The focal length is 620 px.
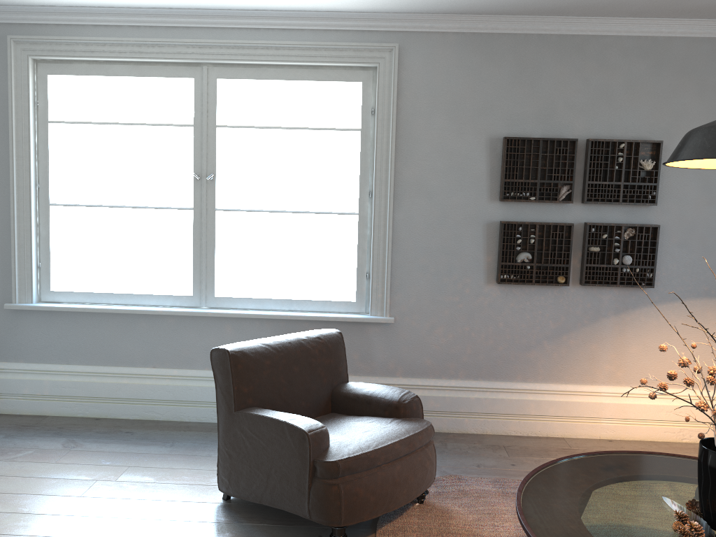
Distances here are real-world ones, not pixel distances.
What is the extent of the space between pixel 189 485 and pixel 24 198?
2.30 metres

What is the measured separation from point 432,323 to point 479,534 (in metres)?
1.58

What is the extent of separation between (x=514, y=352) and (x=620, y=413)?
806 mm

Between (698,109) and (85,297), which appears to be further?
(85,297)

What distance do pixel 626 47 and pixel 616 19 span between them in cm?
20

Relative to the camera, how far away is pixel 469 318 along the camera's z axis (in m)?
4.18

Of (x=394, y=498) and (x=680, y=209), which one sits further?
(x=680, y=209)

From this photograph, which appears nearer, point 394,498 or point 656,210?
point 394,498

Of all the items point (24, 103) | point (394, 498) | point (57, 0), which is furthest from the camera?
point (24, 103)

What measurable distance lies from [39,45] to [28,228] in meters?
1.22

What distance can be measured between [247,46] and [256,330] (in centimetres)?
188

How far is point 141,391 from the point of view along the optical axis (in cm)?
426

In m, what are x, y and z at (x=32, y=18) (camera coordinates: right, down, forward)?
(-2.14, -1.62, 4.08)

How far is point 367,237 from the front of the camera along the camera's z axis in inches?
165

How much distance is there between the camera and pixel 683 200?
4.05m

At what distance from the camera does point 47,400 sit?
14.1 ft

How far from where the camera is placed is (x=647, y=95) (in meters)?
4.00

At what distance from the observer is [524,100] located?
4.03 m

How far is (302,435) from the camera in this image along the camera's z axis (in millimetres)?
2659

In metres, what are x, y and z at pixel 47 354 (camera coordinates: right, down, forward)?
(-2.15, 0.62, 4.30)

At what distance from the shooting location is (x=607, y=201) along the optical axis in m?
4.06

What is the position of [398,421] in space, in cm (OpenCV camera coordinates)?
(20, 78, 306)

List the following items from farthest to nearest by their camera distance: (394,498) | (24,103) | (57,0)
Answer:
(24,103)
(57,0)
(394,498)
